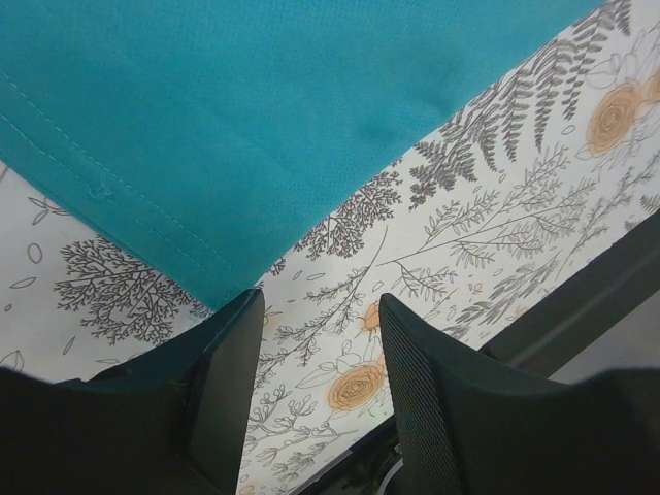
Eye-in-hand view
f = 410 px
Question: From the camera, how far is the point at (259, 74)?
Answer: 13.2cm

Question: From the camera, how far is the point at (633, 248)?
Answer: 32.0cm

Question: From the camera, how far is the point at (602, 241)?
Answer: 29.3cm

